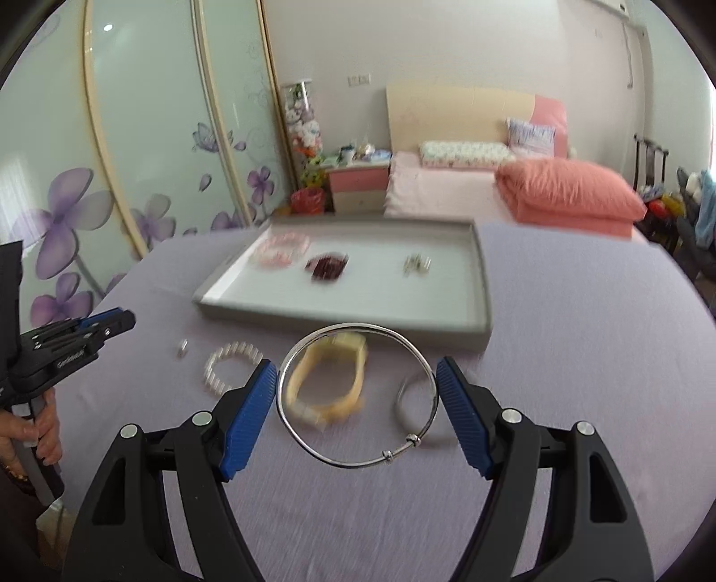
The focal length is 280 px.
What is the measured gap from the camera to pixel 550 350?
21.3 centimetres

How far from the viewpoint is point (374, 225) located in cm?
40.1

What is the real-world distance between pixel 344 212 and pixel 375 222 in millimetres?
1763

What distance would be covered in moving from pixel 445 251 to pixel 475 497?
293 millimetres

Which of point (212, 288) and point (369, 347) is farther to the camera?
point (212, 288)

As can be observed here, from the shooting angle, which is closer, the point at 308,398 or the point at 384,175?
the point at 308,398

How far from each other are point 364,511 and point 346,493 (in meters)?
0.02

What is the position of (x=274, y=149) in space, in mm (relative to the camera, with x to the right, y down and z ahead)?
(-660, -1115, 1915)

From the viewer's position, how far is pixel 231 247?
1.497ft

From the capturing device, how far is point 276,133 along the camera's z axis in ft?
6.27

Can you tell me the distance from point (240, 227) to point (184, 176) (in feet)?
1.84

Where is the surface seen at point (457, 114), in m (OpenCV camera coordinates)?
(0.748, -1.320, 1.671)

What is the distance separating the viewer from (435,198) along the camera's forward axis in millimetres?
1245

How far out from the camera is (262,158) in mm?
1772

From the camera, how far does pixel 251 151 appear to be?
1.63 metres

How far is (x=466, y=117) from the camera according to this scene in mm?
1666

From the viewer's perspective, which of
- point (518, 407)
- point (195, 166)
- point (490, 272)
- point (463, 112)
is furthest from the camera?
point (463, 112)

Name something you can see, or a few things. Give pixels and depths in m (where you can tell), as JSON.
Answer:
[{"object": "tray", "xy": [340, 316]}, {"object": "large thin silver bangle", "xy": [309, 437]}, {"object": "small pearl earring", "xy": [182, 348], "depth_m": 0.267}]
